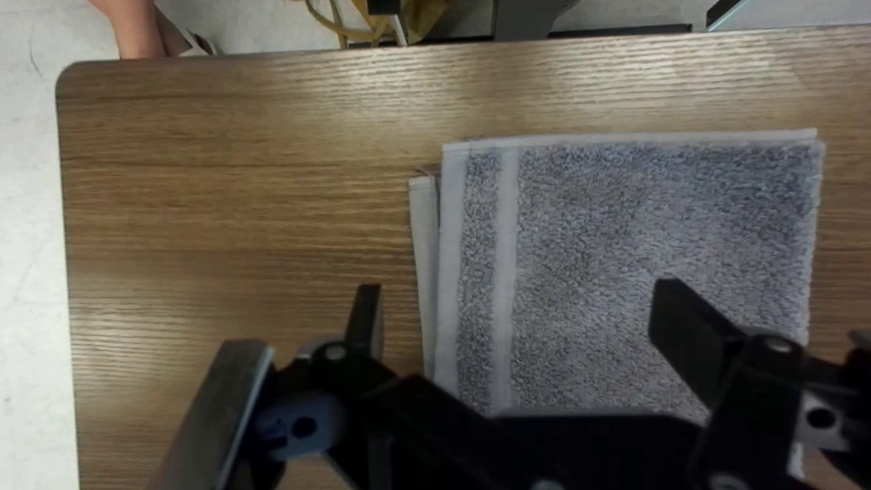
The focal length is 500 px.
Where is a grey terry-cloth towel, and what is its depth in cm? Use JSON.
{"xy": [594, 213], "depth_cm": 25.3}
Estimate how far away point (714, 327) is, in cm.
12.8
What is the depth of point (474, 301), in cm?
26.3
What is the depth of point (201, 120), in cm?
28.7
